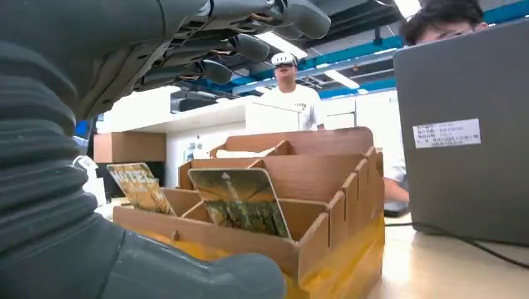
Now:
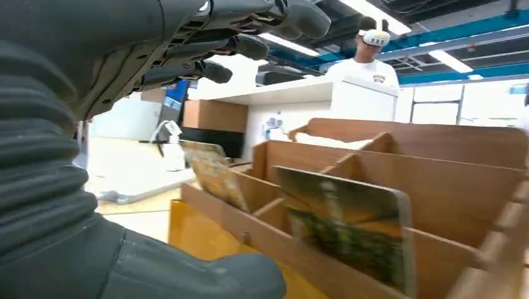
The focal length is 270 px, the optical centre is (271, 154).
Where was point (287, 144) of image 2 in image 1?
[209, 160]
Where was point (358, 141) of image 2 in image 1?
[266, 150]
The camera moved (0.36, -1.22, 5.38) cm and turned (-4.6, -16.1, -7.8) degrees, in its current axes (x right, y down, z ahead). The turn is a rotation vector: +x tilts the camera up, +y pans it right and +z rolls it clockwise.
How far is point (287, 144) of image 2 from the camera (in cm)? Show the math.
Match in image 1: (209, 160)
Lens distortion: small
Without the rotation = (209, 160) rotated by (4.6, 16.1, 7.8) degrees = (287, 135)
Disparity in y = 135 - 144 = -9 px, too small to triangulate
Depth ≈ 25.0 cm
